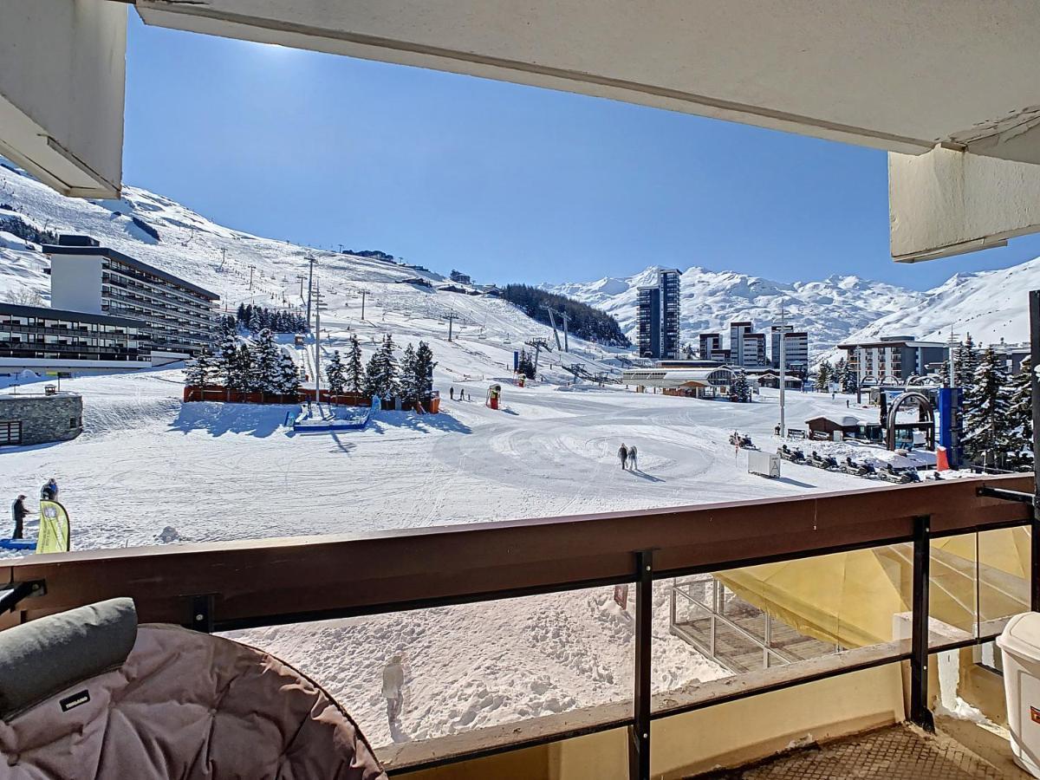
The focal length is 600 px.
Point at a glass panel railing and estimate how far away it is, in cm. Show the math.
Pixel: (783, 620)
Endpoints: (654, 651), (910, 588)
Span in pixels = sqrt((910 - 654)^2 + (651 - 588)^2) = 264 px
Real span ≈ 102.7 cm
Distance from the camera = focal length * real span / span in pixels = 600 * 102.7 / 264 = 233.4 cm
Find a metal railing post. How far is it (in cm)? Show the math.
Pixel: (920, 625)
Endpoints: (919, 724), (920, 516)
Span in pixels = sqrt((920 - 919)^2 + (724 - 516)^2) = 208 px
Real span ≈ 80.9 cm
Distance from the camera = focal length * real span / span in pixels = 600 * 80.9 / 208 = 233.4 cm
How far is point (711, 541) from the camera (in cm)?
219.8
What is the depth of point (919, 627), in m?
2.359
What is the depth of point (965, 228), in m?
2.450
